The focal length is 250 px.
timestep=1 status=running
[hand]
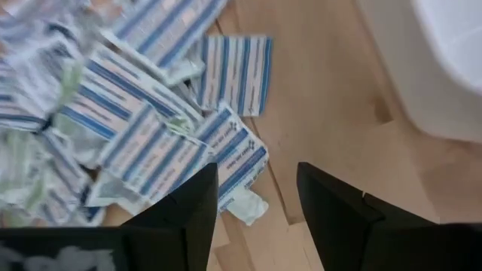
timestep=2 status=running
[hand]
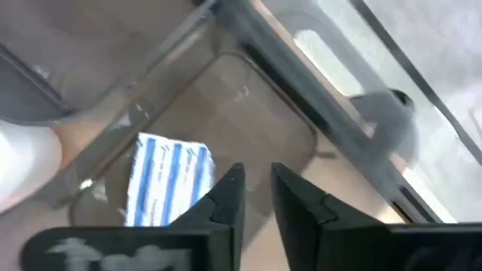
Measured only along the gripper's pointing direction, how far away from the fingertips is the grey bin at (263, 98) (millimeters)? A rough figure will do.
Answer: 102
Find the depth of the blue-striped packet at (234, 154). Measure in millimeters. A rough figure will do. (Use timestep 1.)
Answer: 172
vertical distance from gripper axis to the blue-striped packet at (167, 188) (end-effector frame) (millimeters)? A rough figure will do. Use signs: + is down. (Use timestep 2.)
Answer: 39
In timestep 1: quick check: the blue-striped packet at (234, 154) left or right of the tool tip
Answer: left
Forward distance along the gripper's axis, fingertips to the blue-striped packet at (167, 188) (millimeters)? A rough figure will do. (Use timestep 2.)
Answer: 51
